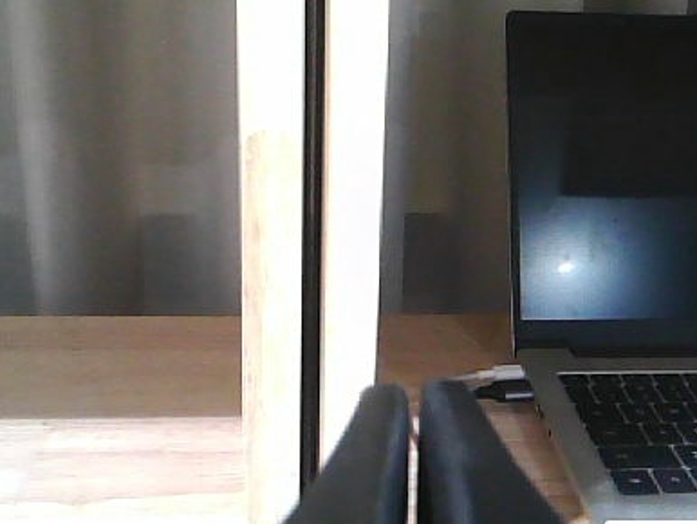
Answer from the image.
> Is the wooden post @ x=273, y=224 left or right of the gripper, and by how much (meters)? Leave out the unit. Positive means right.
-0.038
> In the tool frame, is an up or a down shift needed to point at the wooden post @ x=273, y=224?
down
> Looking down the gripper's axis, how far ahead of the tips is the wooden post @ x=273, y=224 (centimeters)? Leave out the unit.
14.0
